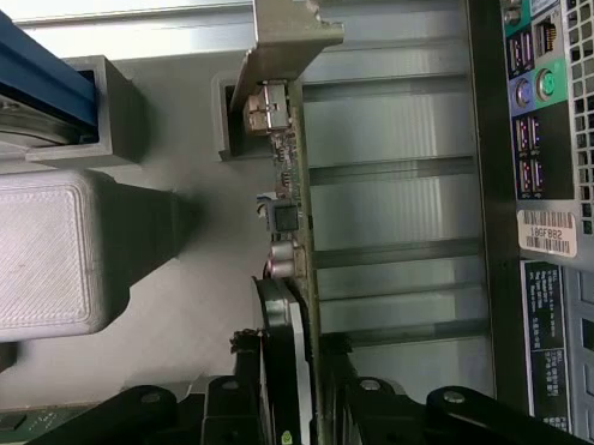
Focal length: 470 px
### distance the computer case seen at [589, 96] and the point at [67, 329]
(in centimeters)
Around 17.7 centimeters

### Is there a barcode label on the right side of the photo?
Yes, a white one

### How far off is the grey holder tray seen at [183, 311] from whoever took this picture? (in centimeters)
Around 21.9 centimeters

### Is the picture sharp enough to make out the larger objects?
Yes, though fine details are soft

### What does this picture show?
A black gripper holds a circuit card with a metal bracket above a grey tray on a slatted metal surface, with the port side of a computer on the right.

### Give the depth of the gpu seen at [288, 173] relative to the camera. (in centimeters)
Around 15.1 centimeters

